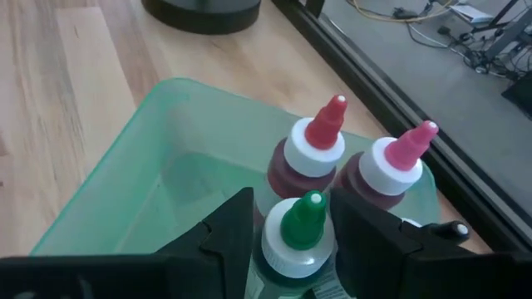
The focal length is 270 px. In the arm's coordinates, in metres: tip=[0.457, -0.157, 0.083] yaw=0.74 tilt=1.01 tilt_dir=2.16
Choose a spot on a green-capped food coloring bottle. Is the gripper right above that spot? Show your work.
Green-capped food coloring bottle: at (300, 228)
Going straight down, the gripper lands at: (292, 196)
Error right in the picture ≈ -0.001 m
Error up in the picture ≈ -0.017 m
Picture right, in the arm's axes = (cos(yaw), sin(yaw)) = (cos(0.74), sin(0.74)) = (0.738, 0.674)
Picture up, in the arm's axes = (-sin(yaw), cos(yaw)) = (-0.674, 0.738)
Move = error right * picture right + error up * picture up = -0.001 * (0.738, 0.674) + (-0.017) * (-0.674, 0.738) = (0.011, -0.013) m
Target = tip + move = (0.457, -0.157) + (0.011, -0.013) = (0.468, -0.170) m
Distance to move = sqrt(0.011^2 + (-0.013)^2) = 0.017 m
Lined up (within 0.02 m)? 0.017 < 0.02, so yes
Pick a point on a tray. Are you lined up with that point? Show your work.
Tray: at (158, 166)
Going straight down, the gripper lands at: (292, 196)
Error right in the picture ≈ -0.073 m
Error up in the picture ≈ 0.059 m
Picture right, in the arm's axes = (cos(yaw), sin(yaw)) = (cos(0.74), sin(0.74)) = (0.738, 0.674)
Picture up, in the arm's axes = (-sin(yaw), cos(yaw)) = (-0.674, 0.738)
Move = error right * picture right + error up * picture up = -0.073 * (0.738, 0.674) + 0.059 * (-0.674, 0.738) = (-0.094, -0.006) m
Target = tip + move = (0.457, -0.157) + (-0.094, -0.006) = (0.363, -0.163) m
Distance to move = sqrt((-0.094)^2 + (-0.006)^2) = 0.094 m
Lined up (within 0.02 m)? 0.094 >= 0.02, so no
